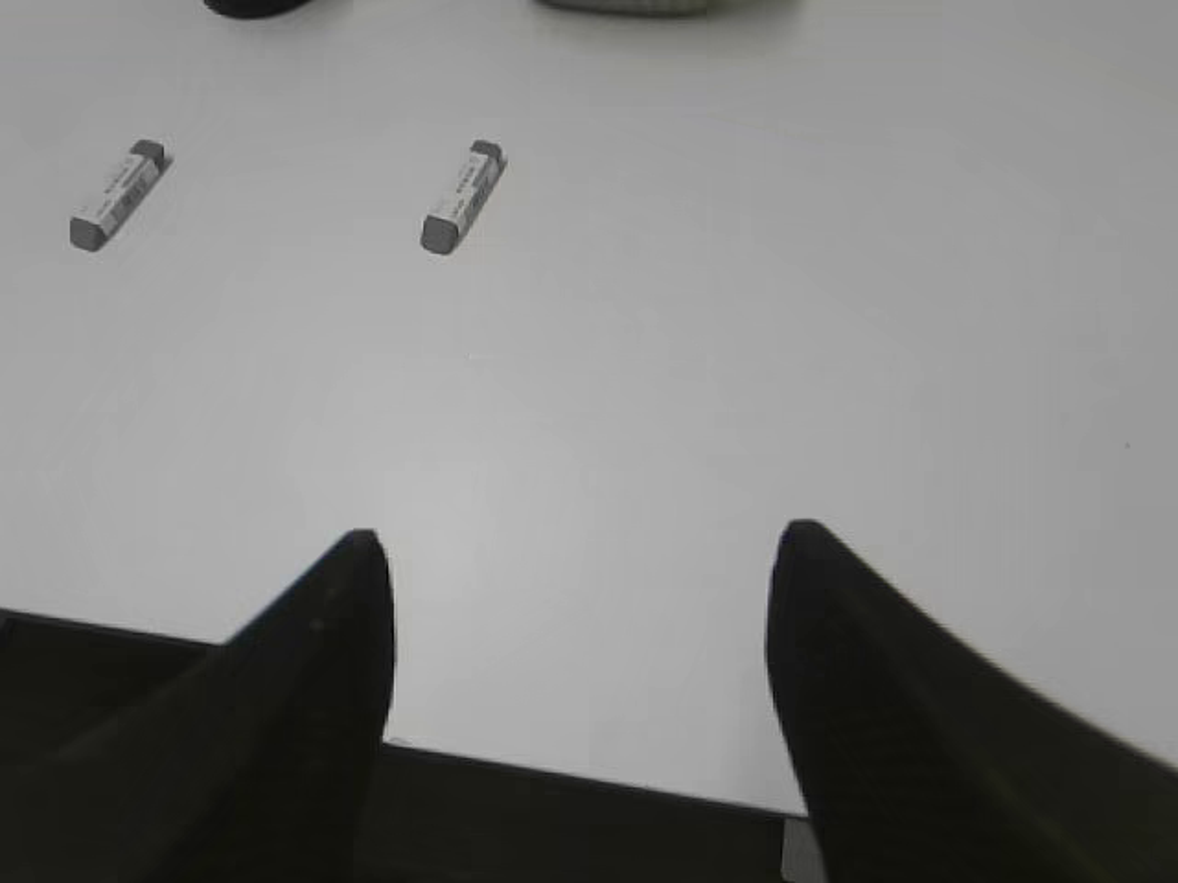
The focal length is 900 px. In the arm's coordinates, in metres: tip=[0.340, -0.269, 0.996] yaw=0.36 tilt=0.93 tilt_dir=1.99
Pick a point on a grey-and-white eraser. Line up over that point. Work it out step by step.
Grey-and-white eraser: pixel (96, 221)
Spot straight below the gripper: (623, 783)
Gap right in the picture ≈ -0.240 m
Gap up in the picture ≈ 0.251 m
Picture right, in the arm's axes = (cos(yaw), sin(yaw)) = (cos(0.36), sin(0.36)) = (0.936, 0.352)
Picture up, in the arm's axes = (-sin(yaw), cos(yaw)) = (-0.352, 0.936)
Move = gap right * picture right + gap up * picture up = -0.240 * (0.936, 0.352) + 0.251 * (-0.352, 0.936) = (-0.313, 0.150) m
New position = tip + move = (0.340, -0.269) + (-0.313, 0.150) = (0.027, -0.119) m
Distance to move = sqrt((-0.313)^2 + 0.150^2) = 0.347 m
Already lined up (within 0.02 m)? 0.347 >= 0.02, so no
